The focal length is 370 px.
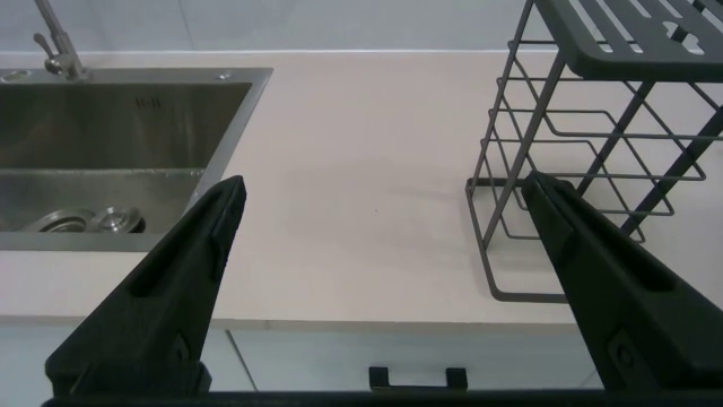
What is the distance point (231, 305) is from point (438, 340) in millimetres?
190

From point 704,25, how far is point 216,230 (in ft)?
0.911

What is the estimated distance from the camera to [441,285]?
12.98 inches

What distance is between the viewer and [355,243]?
1.195 feet

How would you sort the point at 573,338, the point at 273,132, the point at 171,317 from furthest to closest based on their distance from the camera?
the point at 273,132 > the point at 573,338 > the point at 171,317

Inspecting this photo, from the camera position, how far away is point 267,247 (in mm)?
360

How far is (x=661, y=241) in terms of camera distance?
0.369m

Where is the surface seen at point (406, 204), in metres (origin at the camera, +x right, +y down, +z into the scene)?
(0.050, -0.008, 0.405)

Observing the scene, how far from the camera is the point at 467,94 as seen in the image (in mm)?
595

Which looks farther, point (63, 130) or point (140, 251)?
point (63, 130)

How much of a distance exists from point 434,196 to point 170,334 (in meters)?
0.361

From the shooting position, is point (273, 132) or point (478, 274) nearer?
point (478, 274)

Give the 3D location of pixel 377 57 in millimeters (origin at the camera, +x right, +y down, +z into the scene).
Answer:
(33, -295, 705)

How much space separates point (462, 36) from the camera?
724mm

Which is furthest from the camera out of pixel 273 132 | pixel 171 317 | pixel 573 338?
pixel 273 132

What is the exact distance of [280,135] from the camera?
503 millimetres

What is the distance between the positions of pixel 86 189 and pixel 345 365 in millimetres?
587

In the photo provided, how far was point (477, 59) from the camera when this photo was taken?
0.701 meters

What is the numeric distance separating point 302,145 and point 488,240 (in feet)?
0.880

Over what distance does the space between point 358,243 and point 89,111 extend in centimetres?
57.7

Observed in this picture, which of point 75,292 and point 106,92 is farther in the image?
point 106,92

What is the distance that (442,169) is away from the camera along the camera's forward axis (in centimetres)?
45.0

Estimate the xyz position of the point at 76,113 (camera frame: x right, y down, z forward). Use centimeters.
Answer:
(-49.3, -17.0, 63.7)
